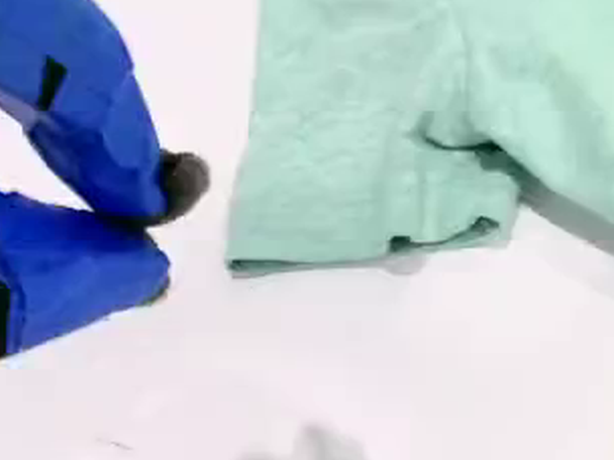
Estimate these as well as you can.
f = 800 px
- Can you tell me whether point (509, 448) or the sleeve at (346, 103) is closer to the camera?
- Point (509, 448)
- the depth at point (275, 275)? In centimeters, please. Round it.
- 19 centimeters
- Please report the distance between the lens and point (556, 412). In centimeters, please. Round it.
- 16 centimeters
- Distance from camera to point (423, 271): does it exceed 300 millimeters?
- No
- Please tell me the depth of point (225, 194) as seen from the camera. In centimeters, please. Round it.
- 20 centimeters
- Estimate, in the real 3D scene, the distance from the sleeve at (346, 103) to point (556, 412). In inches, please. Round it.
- 3 inches
